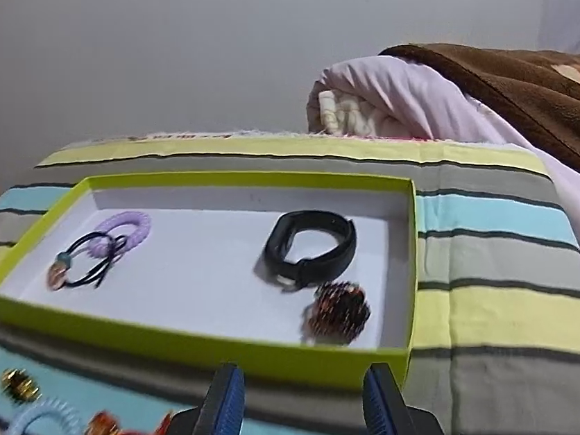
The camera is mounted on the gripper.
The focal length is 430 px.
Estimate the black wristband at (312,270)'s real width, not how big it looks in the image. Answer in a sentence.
My estimate is 0.055 m.
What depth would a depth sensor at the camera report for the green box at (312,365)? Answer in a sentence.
The green box at (312,365) sits about 0.193 m away.
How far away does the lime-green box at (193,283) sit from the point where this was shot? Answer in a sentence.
Its depth is about 0.270 m.
